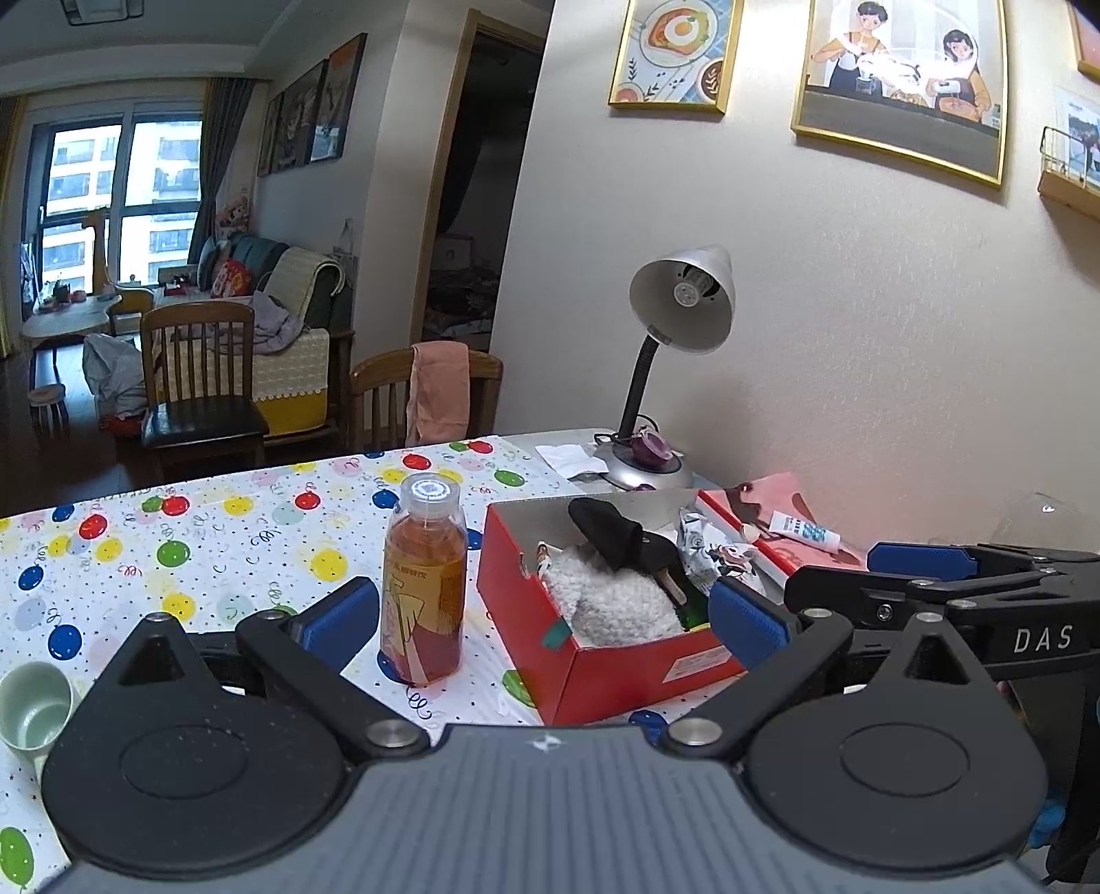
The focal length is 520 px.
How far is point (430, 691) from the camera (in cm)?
41.4
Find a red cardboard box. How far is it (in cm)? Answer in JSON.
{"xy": [619, 671], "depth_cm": 37.9}
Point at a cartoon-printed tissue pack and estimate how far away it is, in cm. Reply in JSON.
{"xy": [716, 551], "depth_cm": 48.3}
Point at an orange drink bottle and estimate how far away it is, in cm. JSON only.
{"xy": [425, 585], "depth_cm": 37.2}
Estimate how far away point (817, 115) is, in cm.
65.2
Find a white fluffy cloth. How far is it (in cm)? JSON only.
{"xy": [616, 599], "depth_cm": 43.4}
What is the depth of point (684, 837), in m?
0.041
